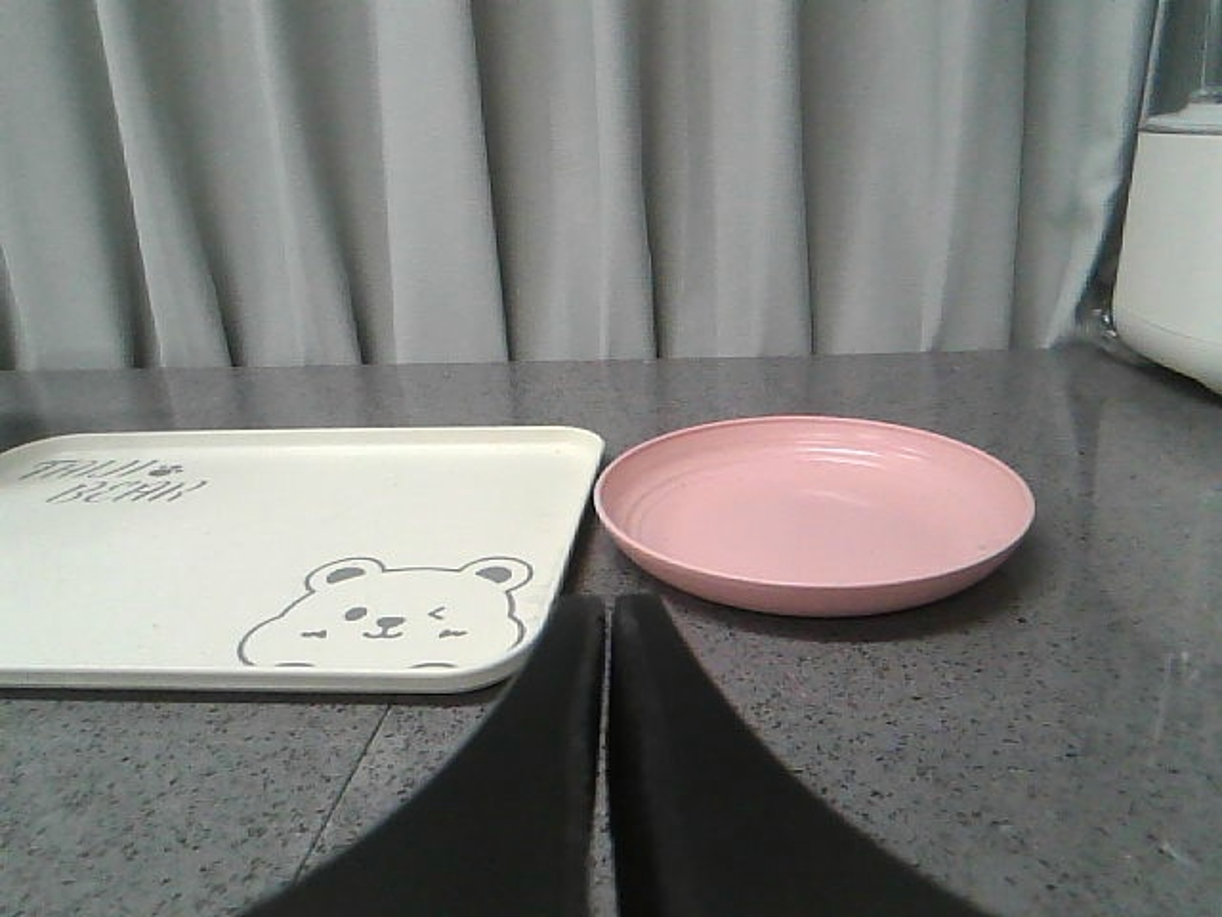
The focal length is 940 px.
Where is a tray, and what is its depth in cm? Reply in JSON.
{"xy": [231, 558], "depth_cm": 46.2}
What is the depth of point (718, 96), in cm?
74.5
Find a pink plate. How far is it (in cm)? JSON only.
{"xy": [821, 516], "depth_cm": 46.5}
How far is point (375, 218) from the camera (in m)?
0.800
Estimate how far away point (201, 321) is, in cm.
83.8
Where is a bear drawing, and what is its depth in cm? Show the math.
Pixel: (367, 612)
Opposite edges: (275, 615), (514, 612)
Span in pixels = √((514 - 275)² + (615 - 612)²) = 239 px
Real span ≈ 10.3 cm
Distance from the camera = focal length × real span / span in pixels = 940 × 10.3 / 239 = 40.5 cm
